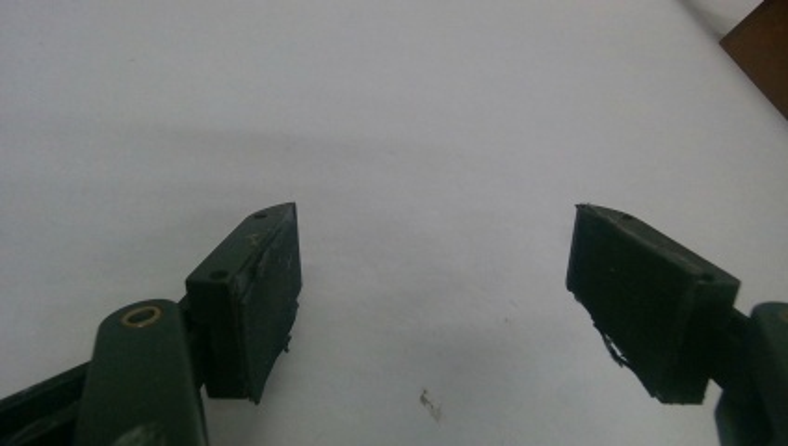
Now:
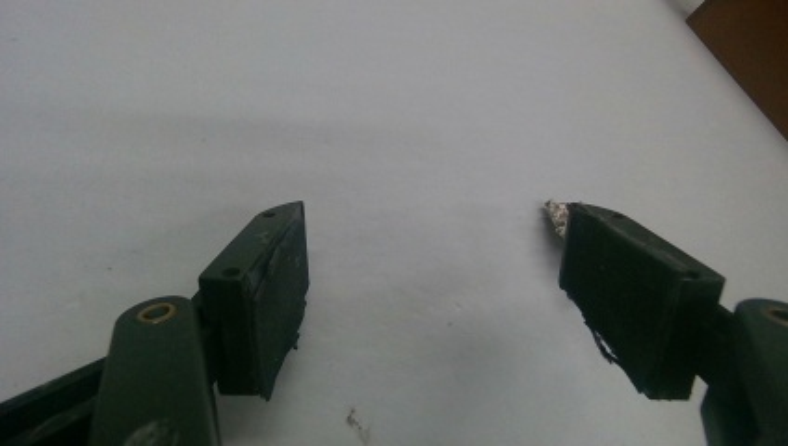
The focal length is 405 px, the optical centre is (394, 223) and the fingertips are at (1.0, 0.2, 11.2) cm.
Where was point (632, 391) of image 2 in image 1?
[644, 395]
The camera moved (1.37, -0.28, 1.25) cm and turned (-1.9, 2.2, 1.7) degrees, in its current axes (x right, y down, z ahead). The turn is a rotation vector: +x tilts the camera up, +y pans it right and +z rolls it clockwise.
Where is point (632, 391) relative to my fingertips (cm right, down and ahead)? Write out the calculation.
Match in image 1: (644, 395)
Lens distortion: small
Without the rotation = (644, 395) rotated by (1.9, -2.2, -1.7) degrees = (625, 369)
Shift in y = 369 - 391 = -22 px
Pixels from centre = 369 - 223 = 146 px
Depth = (focal length × move down - pixels from centre × move ahead) / shift = (405 × (-0.28) - 146 × 1.25) / (-22) = (-113.4 - 182.5) / (-22) = -295.9 / (-22) = 13.4 cm
Right of the camera = (x - centre x) × depth / focal length = (632 - 394) × 13.4 / 405 = 7.9 cm
Down from the camera = (y - centre y) × depth / focal length = (391 - 223) × 13.4 / 405 = 5.6 cm
Offset = (right, down, depth) - fingertips = (7.9, 5.6, 13.4) - (1.0, 0.2, 11.2) = (6.9, 5.4, 2.2) cm
Between the fingers? no
